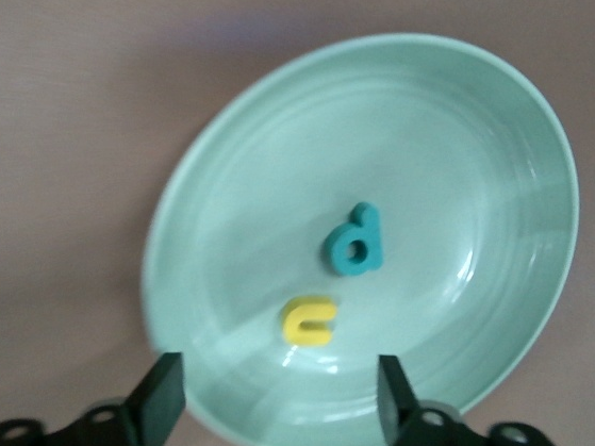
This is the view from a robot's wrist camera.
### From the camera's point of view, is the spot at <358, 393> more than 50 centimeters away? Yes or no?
no

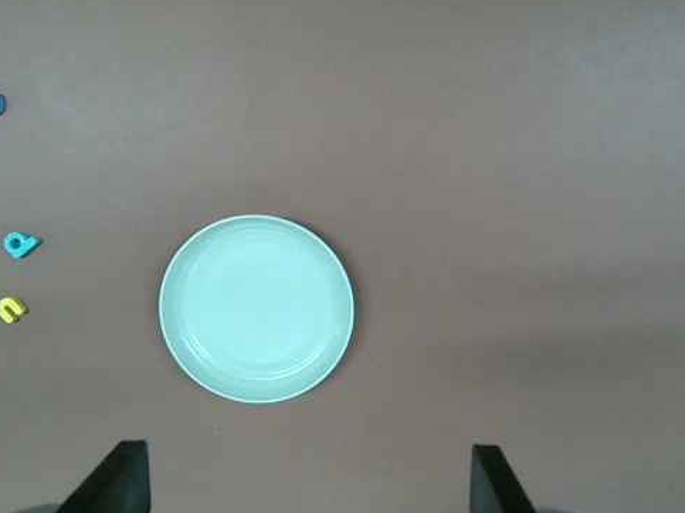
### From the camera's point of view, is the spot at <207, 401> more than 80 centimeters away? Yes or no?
no

